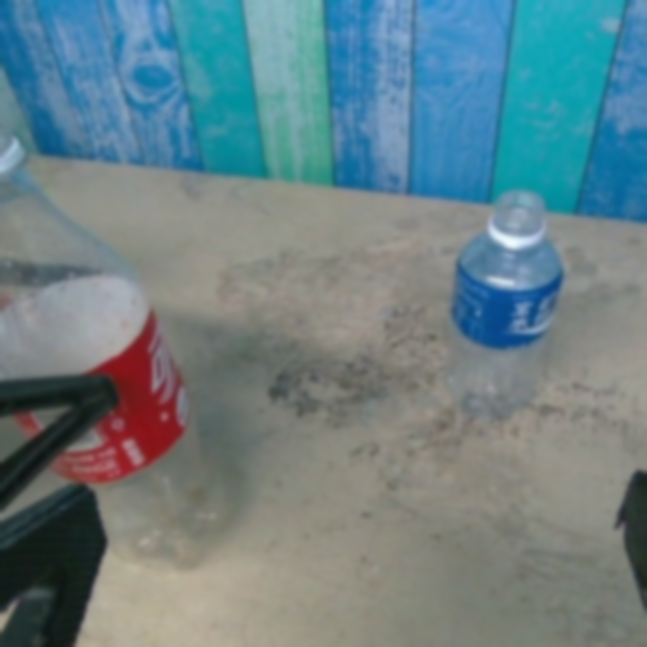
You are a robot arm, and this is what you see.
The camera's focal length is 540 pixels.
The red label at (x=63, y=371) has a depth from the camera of 201 mm.
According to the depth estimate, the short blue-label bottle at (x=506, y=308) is 312 mm from the camera.
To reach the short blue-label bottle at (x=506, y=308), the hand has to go right.
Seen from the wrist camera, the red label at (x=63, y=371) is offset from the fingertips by 111 mm to the left.
